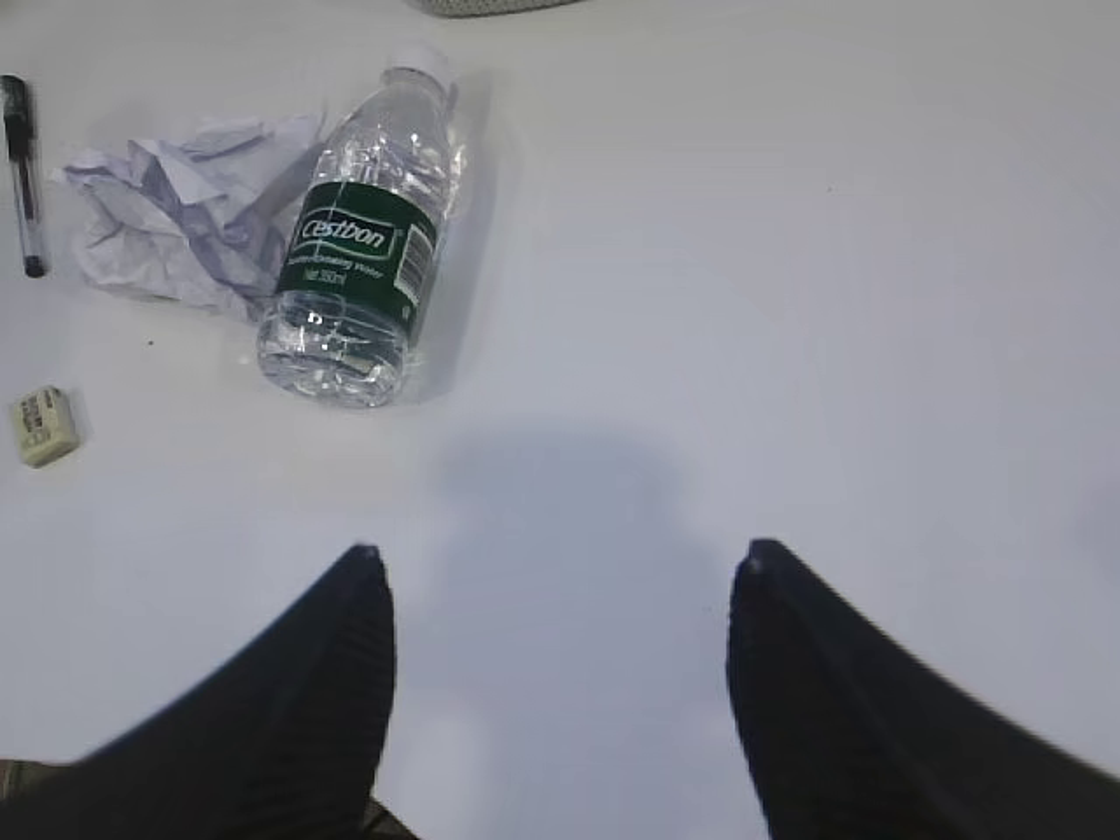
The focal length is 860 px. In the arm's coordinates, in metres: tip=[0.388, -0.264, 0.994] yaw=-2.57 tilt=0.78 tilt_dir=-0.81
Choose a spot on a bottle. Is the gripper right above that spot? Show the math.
Bottle: at (359, 245)
Spot straight below the gripper: (651, 638)
Gap right in the image ≈ -0.109 m
Gap up in the image ≈ 0.154 m
Image right, in the arm's axes = (cos(yaw), sin(yaw)) = (cos(-2.57), sin(-2.57)) = (-0.841, -0.541)
Image up, in the arm's axes = (-sin(yaw), cos(yaw)) = (0.541, -0.841)
Move = gap right × image right + gap up × image up = -0.109 × (-0.841, -0.541) + 0.154 × (0.541, -0.841) = (0.175, -0.071) m
New position = tip + move = (0.388, -0.264) + (0.175, -0.071) = (0.563, -0.335) m
Distance to move = √(0.175² + (-0.071)²) = 0.189 m
Lined up (within 0.02 m)? 0.189 ≥ 0.02, so no
